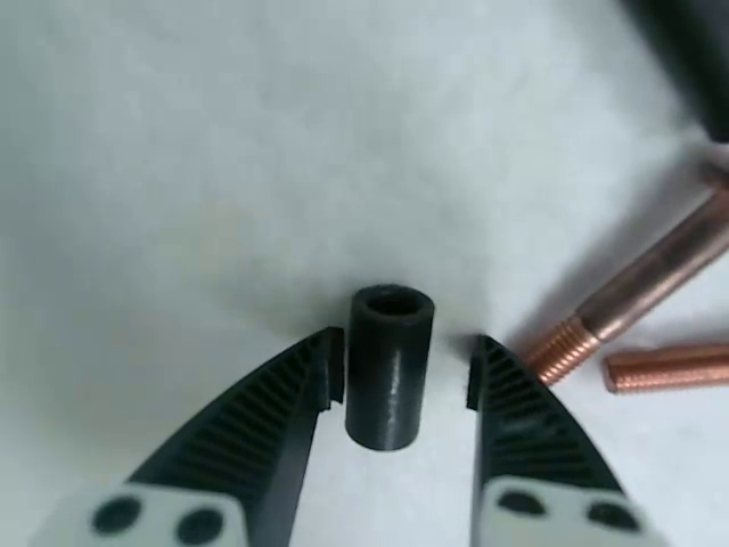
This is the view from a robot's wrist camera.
Input: Tell me the distance from the viewpoint to the sleeve at <391, 365>.
Output: 0.120 m
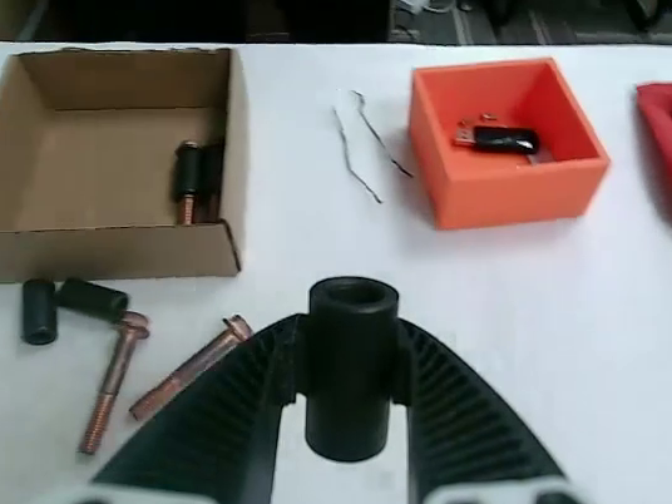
Input: Tell me the distance from the viewpoint to the cardboard box at <99, 252>.
Output: 0.320 m
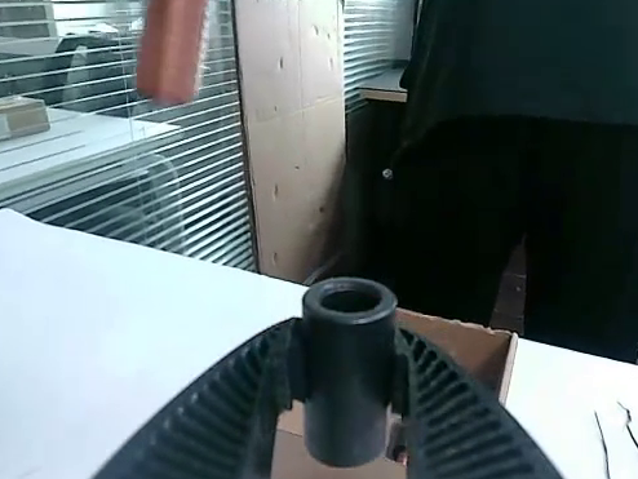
Input: Tell me the distance from the viewpoint to the black sleeve at <350, 384>.
Output: 0.130 m
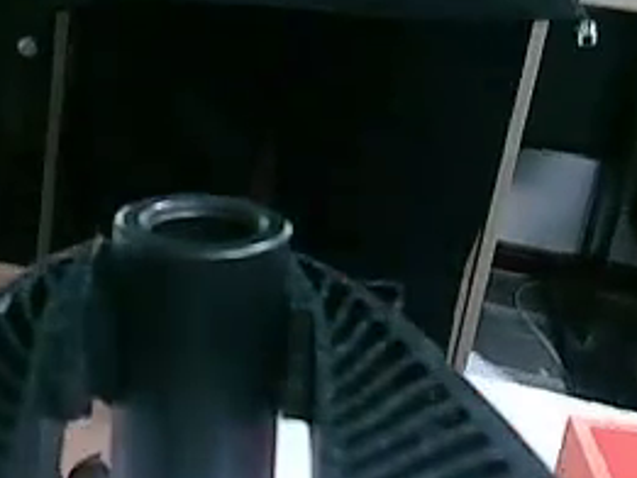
Input: Tell me the distance from the viewpoint to the surface at <330, 169>.
Output: 0.876 m
